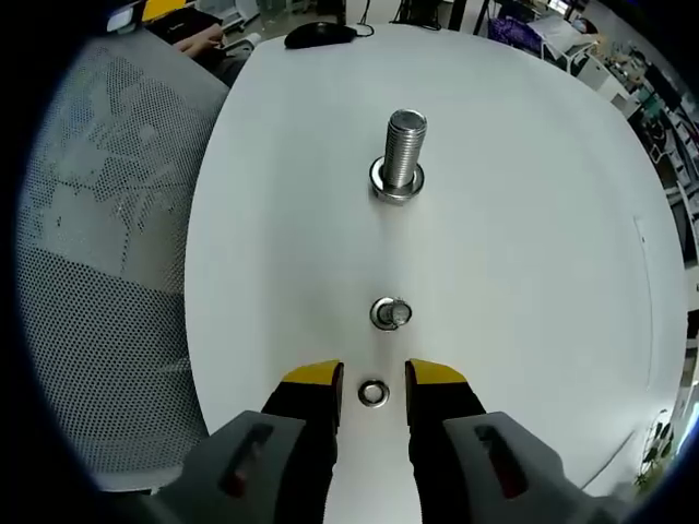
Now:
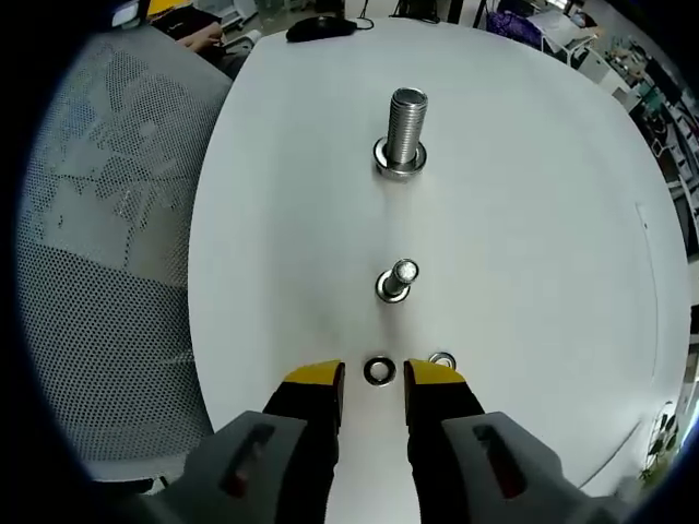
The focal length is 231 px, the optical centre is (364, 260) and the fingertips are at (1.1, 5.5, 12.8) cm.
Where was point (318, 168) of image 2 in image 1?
[314, 187]
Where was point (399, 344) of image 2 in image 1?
[392, 367]
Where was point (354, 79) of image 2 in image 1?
[353, 91]
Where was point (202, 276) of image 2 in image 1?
[200, 283]
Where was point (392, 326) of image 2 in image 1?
[386, 351]
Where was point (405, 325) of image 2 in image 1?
[401, 345]
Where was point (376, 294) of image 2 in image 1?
[370, 320]
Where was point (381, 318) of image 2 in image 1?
[375, 342]
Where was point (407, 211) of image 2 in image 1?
[404, 233]
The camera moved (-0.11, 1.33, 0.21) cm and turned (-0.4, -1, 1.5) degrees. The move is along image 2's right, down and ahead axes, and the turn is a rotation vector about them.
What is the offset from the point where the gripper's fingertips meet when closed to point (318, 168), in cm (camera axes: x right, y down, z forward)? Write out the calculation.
Same point in image 1: (314, 187)
Lens distortion: too large to triangulate
Depth ≈ 16.3 cm
Right of the camera ≈ -3.5 cm
Down from the camera ≈ -7.0 cm
Offset = (right, down, depth) − fingertips = (-3.5, -7.0, 16.3) − (1.1, 5.5, 12.8) = (-4.6, -12.5, 3.5) cm
If I closed now, would that point be between the fingertips? no
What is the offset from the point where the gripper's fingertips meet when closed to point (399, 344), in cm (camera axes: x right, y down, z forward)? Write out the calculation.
Same point in image 1: (392, 367)
Lens distortion: too large to triangulate
Depth ≈ 13.4 cm
Right of the camera ≈ 2.1 cm
Down from the camera ≈ 5.2 cm
Offset = (right, down, depth) − fingertips = (2.1, 5.2, 13.4) − (1.1, 5.5, 12.8) = (1.0, -0.3, 0.6) cm
If I closed now, would that point be between the fingertips? maybe
